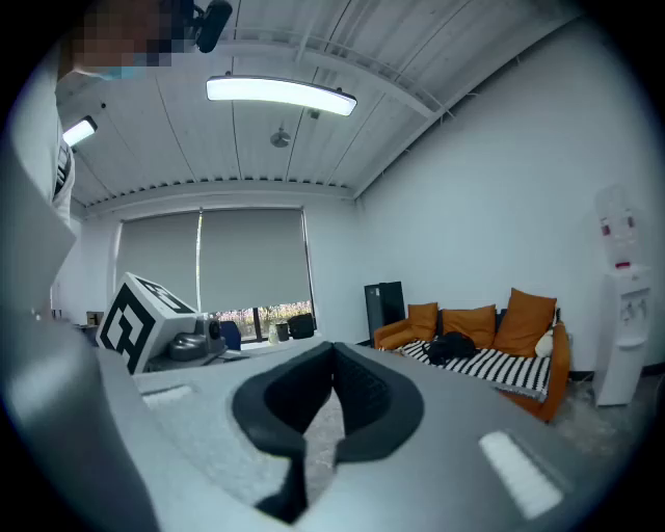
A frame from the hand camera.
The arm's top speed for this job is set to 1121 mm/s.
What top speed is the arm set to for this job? 1121 mm/s.
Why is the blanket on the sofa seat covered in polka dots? It isn't; the cover on the sofa seat has black and white stripes.
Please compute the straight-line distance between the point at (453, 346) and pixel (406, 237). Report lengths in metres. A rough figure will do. 1.4
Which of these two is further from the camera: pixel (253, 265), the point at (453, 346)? pixel (253, 265)
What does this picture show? A fisheye view past a black gripper into a white-walled room with an orange sofa, a water dispenser, a window with grey blinds and a person at the left edge.
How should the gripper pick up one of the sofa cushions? Pinch a corner or edge and lift gently.
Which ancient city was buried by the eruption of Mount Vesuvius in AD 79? Pompeii was buried by that eruption.
